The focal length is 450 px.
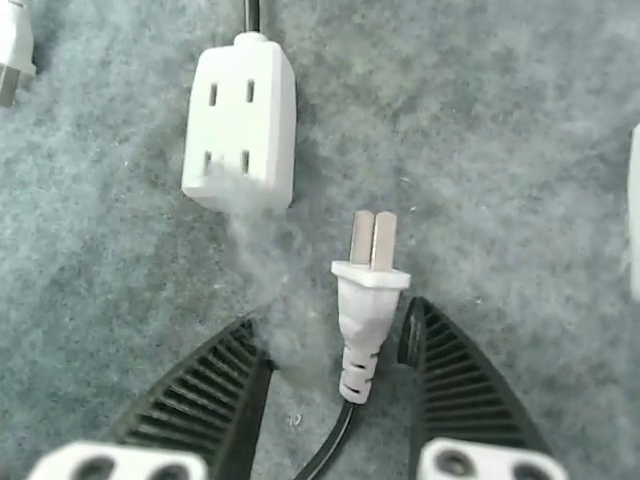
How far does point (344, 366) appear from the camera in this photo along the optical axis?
124 millimetres

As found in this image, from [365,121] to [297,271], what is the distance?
0.053m

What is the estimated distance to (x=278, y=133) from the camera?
13.2cm

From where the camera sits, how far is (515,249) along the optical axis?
127 mm

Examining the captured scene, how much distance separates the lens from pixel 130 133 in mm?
166

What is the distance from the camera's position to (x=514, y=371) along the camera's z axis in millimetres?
122

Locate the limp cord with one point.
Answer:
[335,451]

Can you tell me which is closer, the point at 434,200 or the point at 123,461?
the point at 123,461

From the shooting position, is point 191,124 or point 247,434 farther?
point 191,124

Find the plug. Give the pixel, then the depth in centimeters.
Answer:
(369, 285), 11.0 centimeters

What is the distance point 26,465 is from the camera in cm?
14.9

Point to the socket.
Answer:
(241, 124)

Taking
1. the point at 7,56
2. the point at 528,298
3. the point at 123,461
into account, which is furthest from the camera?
the point at 7,56

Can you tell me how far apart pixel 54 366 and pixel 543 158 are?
17.0 centimetres

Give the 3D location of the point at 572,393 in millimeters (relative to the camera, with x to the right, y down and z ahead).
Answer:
(63, 40, 117)

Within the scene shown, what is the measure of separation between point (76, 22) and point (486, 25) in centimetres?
15.9

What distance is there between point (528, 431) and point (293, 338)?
0.240 ft

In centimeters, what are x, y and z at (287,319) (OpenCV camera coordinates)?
(-1.3, 2.4, 13.9)

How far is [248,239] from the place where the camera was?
0.481 ft

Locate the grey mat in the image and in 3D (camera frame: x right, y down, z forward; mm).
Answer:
(500,120), at (51, -36, 135)

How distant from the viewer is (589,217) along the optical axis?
4.87 inches

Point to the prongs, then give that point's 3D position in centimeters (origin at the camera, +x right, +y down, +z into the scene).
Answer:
(383, 242), at (1.3, 0.1, 11.4)
